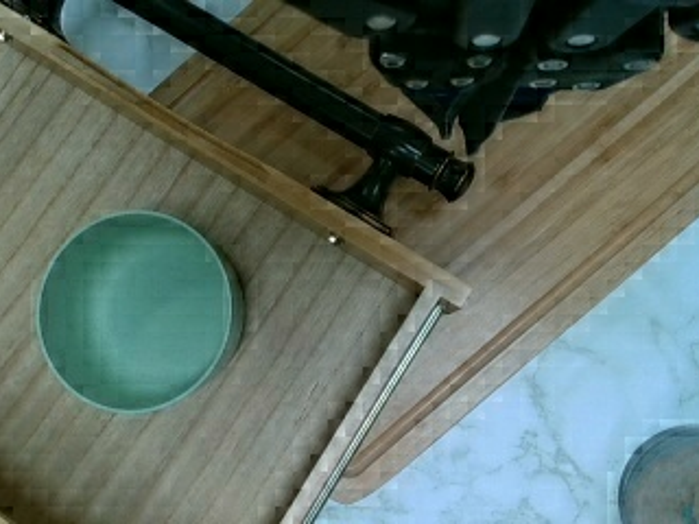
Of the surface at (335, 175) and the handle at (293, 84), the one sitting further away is the surface at (335, 175).
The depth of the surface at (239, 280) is 42.5 centimeters.
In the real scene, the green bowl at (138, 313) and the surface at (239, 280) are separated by 6.6 centimeters, point to point.
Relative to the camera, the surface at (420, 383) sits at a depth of 42.3 centimeters.
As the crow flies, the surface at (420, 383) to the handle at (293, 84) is 19.7 centimeters.
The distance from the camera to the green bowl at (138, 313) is 42.1 centimeters.
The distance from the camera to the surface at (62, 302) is 39.6 centimeters.
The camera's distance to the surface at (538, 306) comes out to 42.3 centimeters.
